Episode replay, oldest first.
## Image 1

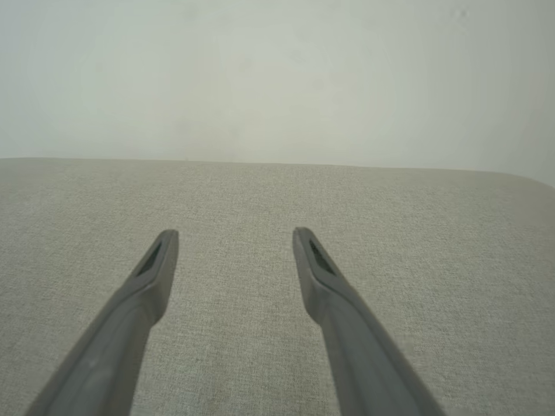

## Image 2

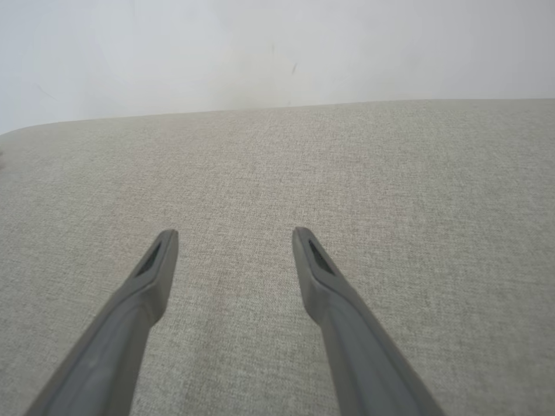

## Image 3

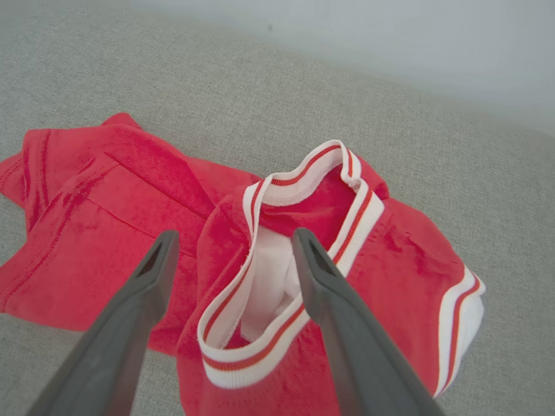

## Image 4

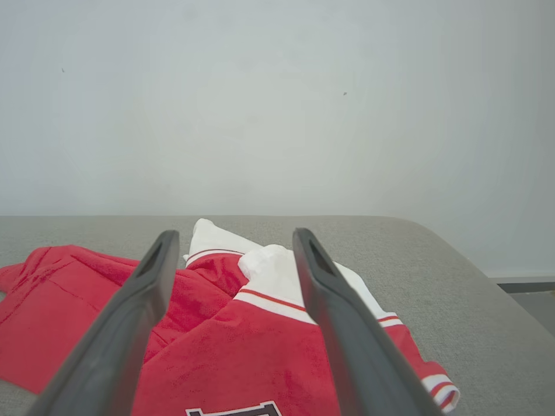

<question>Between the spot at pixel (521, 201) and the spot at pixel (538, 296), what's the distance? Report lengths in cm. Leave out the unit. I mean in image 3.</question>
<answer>8.7</answer>
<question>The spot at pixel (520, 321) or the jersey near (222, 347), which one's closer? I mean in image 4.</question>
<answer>jersey near (222, 347)</answer>
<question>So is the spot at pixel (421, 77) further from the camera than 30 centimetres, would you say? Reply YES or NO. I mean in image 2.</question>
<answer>YES</answer>
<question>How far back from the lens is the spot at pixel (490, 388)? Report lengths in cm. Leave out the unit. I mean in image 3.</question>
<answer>21.5</answer>
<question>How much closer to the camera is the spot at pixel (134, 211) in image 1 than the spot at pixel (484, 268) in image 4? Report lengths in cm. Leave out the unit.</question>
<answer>52.9</answer>
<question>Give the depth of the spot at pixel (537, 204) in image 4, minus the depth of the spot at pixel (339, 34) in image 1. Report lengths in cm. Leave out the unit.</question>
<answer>25.9</answer>
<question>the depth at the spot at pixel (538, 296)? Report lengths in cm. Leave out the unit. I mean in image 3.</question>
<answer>24.8</answer>
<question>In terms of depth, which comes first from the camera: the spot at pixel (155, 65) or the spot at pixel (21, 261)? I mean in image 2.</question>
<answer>spot at pixel (21, 261)</answer>
